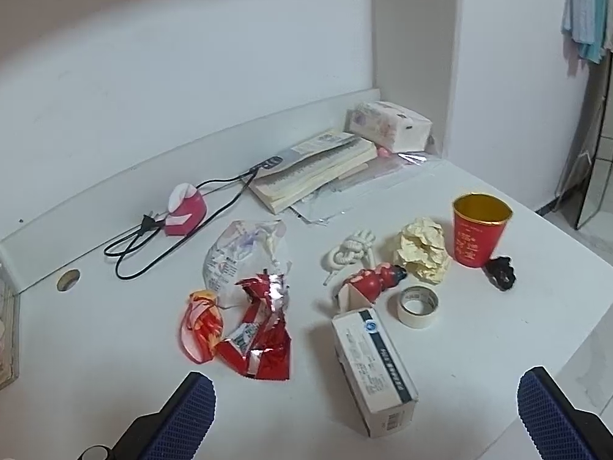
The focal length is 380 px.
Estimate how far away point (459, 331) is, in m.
0.404
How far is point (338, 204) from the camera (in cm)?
56.6
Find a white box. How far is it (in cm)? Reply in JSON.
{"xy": [394, 127], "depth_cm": 59.7}
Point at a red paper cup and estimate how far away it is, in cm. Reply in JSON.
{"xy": [469, 240], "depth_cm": 44.4}
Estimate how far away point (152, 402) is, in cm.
33.8
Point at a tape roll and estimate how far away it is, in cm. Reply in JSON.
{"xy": [418, 304], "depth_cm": 43.2}
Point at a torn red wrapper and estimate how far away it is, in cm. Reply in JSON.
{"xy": [259, 348], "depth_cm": 37.2}
